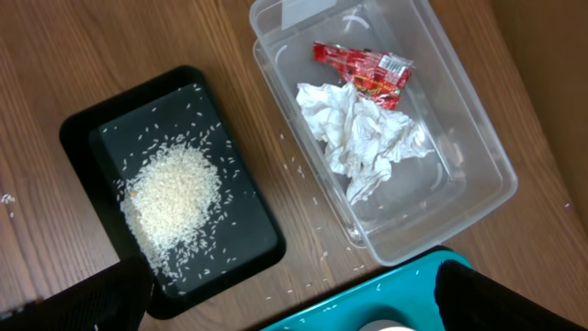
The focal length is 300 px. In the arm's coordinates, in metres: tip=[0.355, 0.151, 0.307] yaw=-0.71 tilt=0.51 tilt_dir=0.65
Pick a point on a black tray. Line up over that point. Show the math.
Black tray: at (101, 131)
Spot straight below the gripper: (266, 199)
Error right in the image: about -0.219 m
Error up in the image: about 0.087 m
Image right, in the arm's axes = (cos(yaw), sin(yaw)) = (cos(-0.71), sin(-0.71)) = (0.758, -0.652)
Image up, in the arm's axes = (-sin(yaw), cos(yaw)) = (0.652, 0.758)
Move = error right * image right + error up * image up = -0.219 * (0.758, -0.652) + 0.087 * (0.652, 0.758) = (-0.109, 0.209) m
Goal = tip + move = (0.355, 0.151) + (-0.109, 0.209) = (0.246, 0.360) m
Length of the move = sqrt((-0.109)^2 + 0.209^2) = 0.236 m
Already lined up (within 0.02 m)? 0.236 >= 0.02, so no
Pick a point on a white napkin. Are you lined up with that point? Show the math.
White napkin: at (368, 133)
Spot straight below the gripper: (266, 199)
Error right in the image: about 0.126 m
Error up in the image: about 0.088 m
Image right, in the arm's axes = (cos(yaw), sin(yaw)) = (cos(-0.71), sin(-0.71)) = (0.758, -0.652)
Image up, in the arm's axes = (-sin(yaw), cos(yaw)) = (0.652, 0.758)
Move = error right * image right + error up * image up = 0.126 * (0.758, -0.652) + 0.088 * (0.652, 0.758) = (0.153, -0.015) m
Goal = tip + move = (0.355, 0.151) + (0.153, -0.015) = (0.508, 0.136) m
Length of the move = sqrt(0.153^2 + (-0.015)^2) = 0.154 m
Lined up (within 0.02 m)? 0.154 >= 0.02, so no
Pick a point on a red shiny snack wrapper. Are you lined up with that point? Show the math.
Red shiny snack wrapper: at (378, 73)
Spot straight below the gripper: (266, 199)
Error right in the image: about 0.143 m
Error up in the image: about 0.169 m
Image right, in the arm's axes = (cos(yaw), sin(yaw)) = (cos(-0.71), sin(-0.71)) = (0.758, -0.652)
Image up, in the arm's axes = (-sin(yaw), cos(yaw)) = (0.652, 0.758)
Move = error right * image right + error up * image up = 0.143 * (0.758, -0.652) + 0.169 * (0.652, 0.758) = (0.219, 0.035) m
Goal = tip + move = (0.355, 0.151) + (0.219, 0.035) = (0.574, 0.186) m
Length of the move = sqrt(0.219^2 + 0.035^2) = 0.222 m
Lined up (within 0.02 m)? 0.222 >= 0.02, so no
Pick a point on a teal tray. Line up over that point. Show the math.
Teal tray: at (395, 297)
Spot straight below the gripper: (266, 199)
Error right in the image: about 0.182 m
Error up in the image: about -0.136 m
Image right, in the arm's axes = (cos(yaw), sin(yaw)) = (cos(-0.71), sin(-0.71)) = (0.758, -0.652)
Image up, in the arm's axes = (-sin(yaw), cos(yaw)) = (0.652, 0.758)
Move = error right * image right + error up * image up = 0.182 * (0.758, -0.652) + (-0.136) * (0.652, 0.758) = (0.049, -0.222) m
Goal = tip + move = (0.355, 0.151) + (0.049, -0.222) = (0.404, -0.071) m
Length of the move = sqrt(0.049^2 + (-0.222)^2) = 0.227 m
Already lined up (within 0.02 m)? 0.227 >= 0.02, so no
